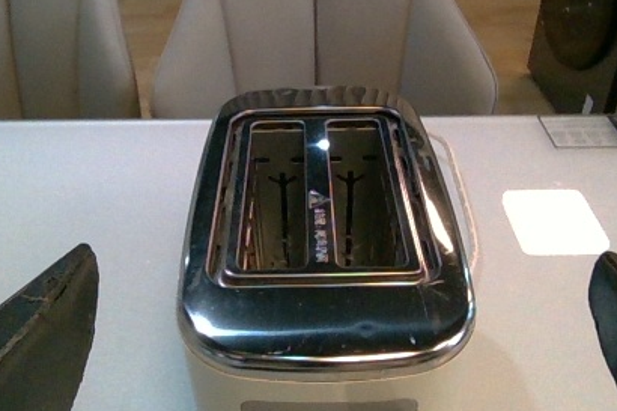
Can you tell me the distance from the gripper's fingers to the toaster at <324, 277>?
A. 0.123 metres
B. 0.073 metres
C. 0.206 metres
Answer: C
